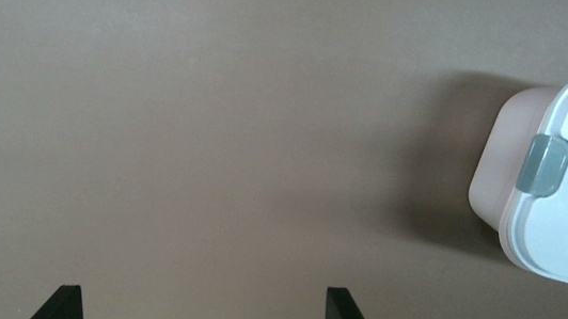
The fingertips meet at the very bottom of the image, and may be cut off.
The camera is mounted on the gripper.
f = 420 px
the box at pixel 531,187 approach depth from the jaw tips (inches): 11.0
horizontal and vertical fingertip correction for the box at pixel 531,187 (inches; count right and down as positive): [13.1, -0.1]
